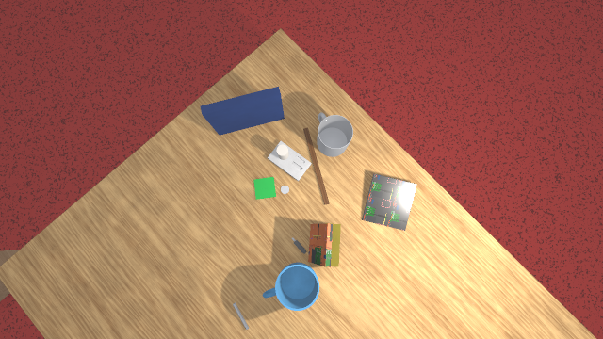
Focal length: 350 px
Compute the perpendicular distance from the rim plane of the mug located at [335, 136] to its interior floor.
about 0.097 m
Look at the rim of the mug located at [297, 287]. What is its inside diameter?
about 0.091 m
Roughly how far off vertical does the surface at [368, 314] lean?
about 90 deg
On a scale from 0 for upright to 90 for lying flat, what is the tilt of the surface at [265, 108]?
about 0 deg
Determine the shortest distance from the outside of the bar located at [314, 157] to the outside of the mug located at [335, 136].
about 0.012 m
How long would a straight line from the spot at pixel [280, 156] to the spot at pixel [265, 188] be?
about 0.098 m
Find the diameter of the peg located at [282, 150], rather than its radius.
about 0.030 m
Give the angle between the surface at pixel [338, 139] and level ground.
about 0 deg
